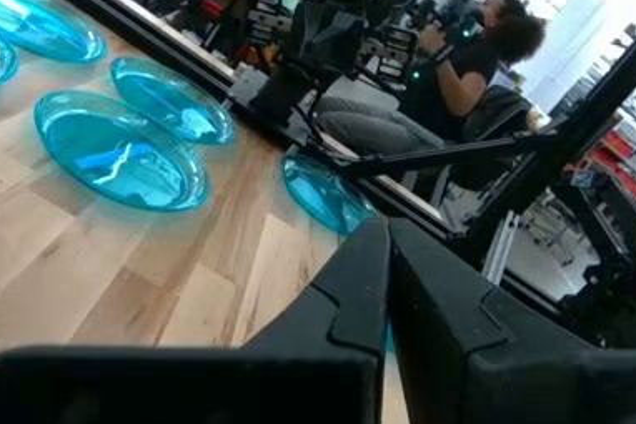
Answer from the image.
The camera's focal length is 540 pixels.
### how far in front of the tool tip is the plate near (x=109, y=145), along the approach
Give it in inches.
Close to 13.5 in.

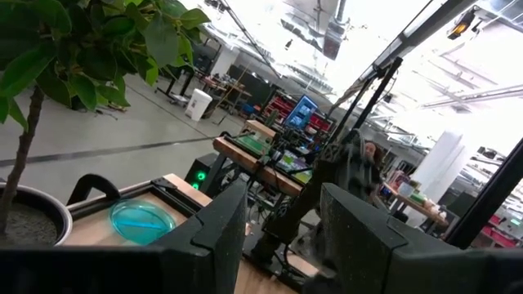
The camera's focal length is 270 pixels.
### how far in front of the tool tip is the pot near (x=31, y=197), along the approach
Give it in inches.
Close to 8.0 in.

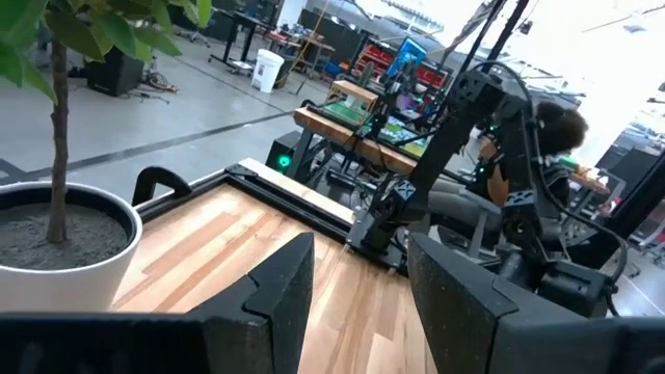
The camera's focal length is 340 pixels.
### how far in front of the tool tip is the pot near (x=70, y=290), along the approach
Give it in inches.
Close to 5.0 in.

